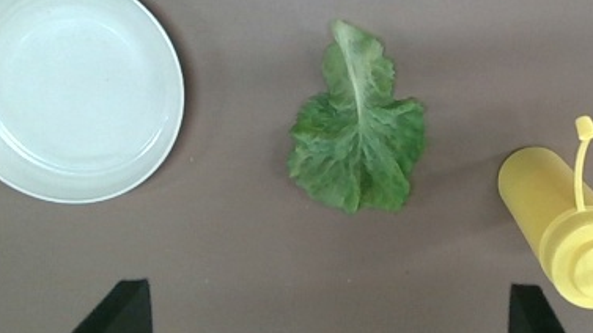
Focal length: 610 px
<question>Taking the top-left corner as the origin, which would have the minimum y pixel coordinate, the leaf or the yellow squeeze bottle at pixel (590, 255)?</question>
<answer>The leaf.</answer>
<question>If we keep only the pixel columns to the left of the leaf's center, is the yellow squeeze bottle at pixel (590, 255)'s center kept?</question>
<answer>No.</answer>
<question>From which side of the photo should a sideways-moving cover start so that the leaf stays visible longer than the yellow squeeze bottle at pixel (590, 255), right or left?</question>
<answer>Right.</answer>
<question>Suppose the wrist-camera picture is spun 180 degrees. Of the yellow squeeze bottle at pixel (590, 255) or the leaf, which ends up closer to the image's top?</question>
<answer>The yellow squeeze bottle.</answer>
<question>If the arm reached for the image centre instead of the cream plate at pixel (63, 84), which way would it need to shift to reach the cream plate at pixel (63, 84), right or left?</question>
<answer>Left.</answer>
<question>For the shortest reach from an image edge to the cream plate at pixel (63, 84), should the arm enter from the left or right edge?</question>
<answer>Left.</answer>
